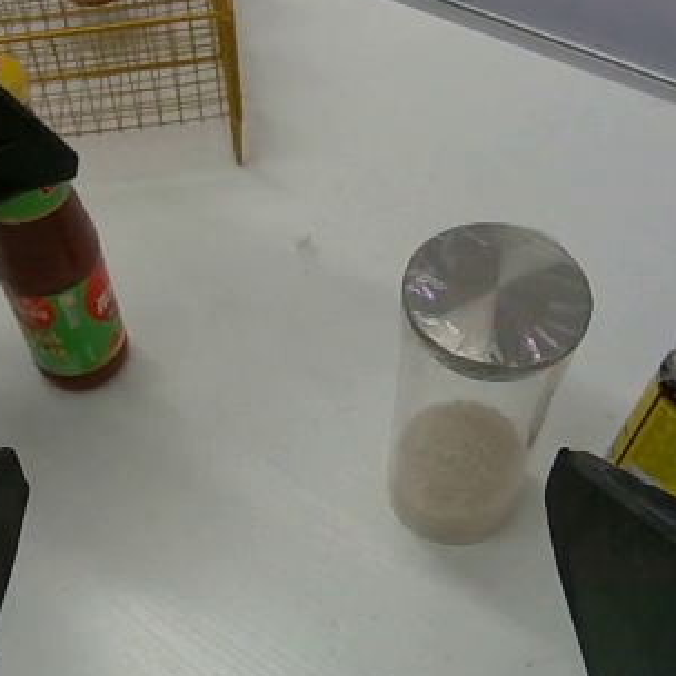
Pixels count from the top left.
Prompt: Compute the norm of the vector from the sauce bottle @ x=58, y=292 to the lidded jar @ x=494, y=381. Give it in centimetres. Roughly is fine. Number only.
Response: 21

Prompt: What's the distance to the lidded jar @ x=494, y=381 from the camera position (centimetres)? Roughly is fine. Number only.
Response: 31

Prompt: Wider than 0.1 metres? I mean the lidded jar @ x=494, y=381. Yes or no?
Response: No.

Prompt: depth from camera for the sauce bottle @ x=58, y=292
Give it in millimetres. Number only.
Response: 415

